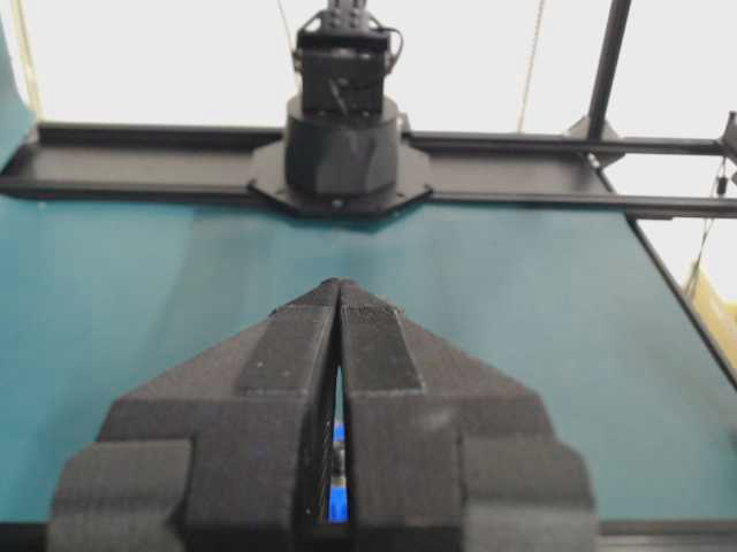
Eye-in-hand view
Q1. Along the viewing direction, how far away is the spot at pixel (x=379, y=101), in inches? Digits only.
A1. 26.9

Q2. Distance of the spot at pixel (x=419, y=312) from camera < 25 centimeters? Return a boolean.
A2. false

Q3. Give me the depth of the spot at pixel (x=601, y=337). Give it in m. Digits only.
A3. 0.558

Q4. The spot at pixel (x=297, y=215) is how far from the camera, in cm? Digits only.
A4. 69.8

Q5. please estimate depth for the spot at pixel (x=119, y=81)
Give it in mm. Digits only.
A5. 1163

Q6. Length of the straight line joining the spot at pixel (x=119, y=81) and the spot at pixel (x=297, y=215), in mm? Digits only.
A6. 618

